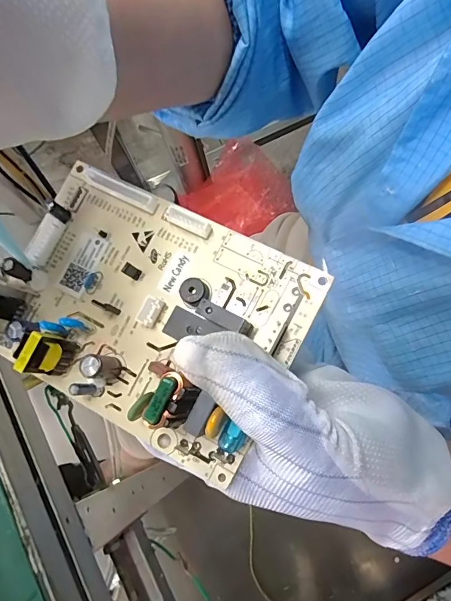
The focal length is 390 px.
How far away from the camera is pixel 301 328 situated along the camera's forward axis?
16.4 cm

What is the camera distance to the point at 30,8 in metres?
0.123

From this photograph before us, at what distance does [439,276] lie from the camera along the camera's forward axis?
180 mm

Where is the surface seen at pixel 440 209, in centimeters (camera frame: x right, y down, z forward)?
(11.0, -4.6, 19.2)

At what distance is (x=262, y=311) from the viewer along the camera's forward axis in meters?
0.170

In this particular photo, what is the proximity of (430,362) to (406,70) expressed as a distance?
0.491 ft

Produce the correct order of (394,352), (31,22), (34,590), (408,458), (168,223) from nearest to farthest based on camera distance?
(31,22) < (408,458) < (168,223) < (394,352) < (34,590)

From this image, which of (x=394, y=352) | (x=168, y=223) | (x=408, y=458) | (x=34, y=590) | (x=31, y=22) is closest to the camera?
(x=31, y=22)

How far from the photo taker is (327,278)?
16.6 centimetres

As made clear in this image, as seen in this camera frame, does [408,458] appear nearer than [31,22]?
No

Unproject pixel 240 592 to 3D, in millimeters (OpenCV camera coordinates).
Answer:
(39, 733, 935)

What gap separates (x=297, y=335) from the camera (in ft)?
0.537

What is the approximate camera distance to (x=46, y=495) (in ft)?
0.953

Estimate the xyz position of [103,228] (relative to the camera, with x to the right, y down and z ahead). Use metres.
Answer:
(-0.057, -0.033, 0.197)

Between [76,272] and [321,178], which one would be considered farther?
[321,178]

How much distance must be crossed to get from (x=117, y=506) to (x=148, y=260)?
0.275m

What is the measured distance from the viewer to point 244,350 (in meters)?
0.139

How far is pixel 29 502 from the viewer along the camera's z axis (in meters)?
0.276

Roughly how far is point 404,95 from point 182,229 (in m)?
0.121

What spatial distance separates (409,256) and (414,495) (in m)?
0.114

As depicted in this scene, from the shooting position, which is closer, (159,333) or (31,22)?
(31,22)

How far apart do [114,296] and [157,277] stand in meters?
0.022

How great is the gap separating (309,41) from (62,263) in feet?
0.639
